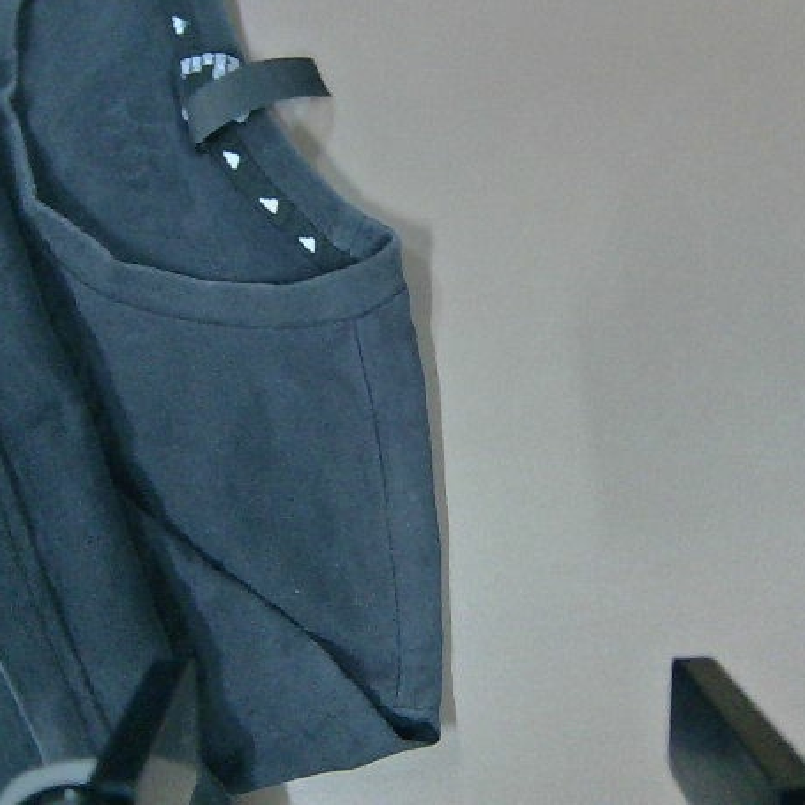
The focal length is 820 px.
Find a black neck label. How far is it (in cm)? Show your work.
Location: (250, 85)
Edge pixels: (186, 117), (317, 67)
Size in pixels = √((317 − 186)² + (117 − 67)²) = 140 px
True size ≈ 5.1 cm
Depth = focal length × true size / size in pixels = 820 × 5.1 / 140 = 29.9 cm
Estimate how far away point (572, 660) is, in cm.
25.3
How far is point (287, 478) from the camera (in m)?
0.27
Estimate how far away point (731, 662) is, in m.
0.25
